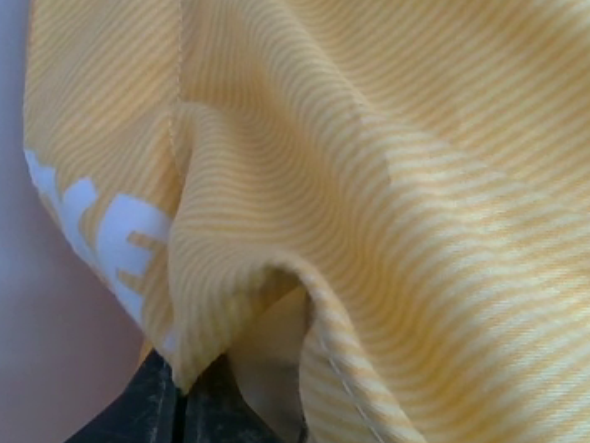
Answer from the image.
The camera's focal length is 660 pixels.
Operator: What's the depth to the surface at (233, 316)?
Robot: 12.0 centimeters
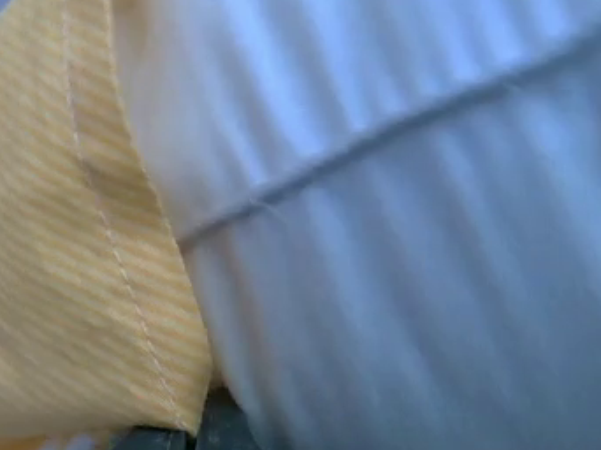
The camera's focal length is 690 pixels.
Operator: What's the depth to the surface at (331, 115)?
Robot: 11.2 centimeters
